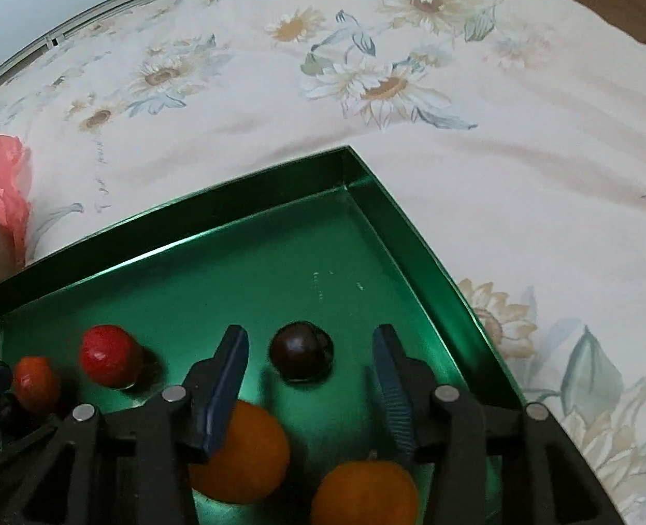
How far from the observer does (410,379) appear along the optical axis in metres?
0.09

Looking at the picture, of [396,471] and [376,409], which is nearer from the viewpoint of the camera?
[396,471]

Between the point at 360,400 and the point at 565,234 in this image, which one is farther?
the point at 565,234

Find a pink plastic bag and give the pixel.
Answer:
(0, 191)

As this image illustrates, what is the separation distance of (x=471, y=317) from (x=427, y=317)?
0.04 meters

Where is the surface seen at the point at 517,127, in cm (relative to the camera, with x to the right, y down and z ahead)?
(16.9, -11.3, 21.9)

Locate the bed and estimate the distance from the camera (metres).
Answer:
(578, 191), 0.179 metres

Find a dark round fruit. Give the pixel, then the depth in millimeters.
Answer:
[302, 358], 127 millimeters

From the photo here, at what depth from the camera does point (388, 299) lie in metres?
0.16

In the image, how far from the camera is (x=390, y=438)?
12.4cm

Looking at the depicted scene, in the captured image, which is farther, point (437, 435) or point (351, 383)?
point (351, 383)

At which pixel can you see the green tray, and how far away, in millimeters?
(236,208), 187 millimeters

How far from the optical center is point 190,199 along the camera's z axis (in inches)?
6.65

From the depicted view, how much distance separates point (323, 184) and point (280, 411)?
13.7 centimetres

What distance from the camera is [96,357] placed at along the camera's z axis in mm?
115

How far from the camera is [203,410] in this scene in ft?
0.24

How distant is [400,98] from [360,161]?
0.12 meters

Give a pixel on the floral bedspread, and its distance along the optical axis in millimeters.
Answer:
[422, 108], 237 millimeters

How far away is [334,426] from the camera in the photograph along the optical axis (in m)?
0.13

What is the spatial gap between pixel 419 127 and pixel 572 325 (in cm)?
17.9

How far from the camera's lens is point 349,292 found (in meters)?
0.17

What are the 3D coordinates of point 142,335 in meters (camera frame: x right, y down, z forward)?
(-0.098, 0.041, 0.151)
